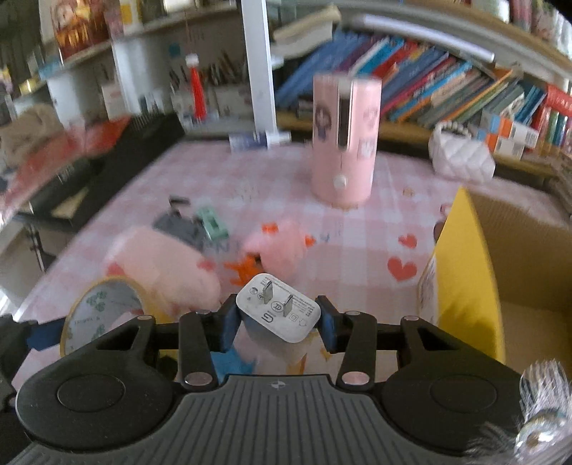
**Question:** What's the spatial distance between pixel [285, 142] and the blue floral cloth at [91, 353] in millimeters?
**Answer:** I can't spot any blue floral cloth.

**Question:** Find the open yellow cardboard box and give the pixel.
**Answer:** [464, 286]

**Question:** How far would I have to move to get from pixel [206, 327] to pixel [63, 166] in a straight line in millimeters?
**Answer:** Approximately 596 millimeters.

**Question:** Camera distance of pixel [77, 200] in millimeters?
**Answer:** Approximately 393 millimeters.

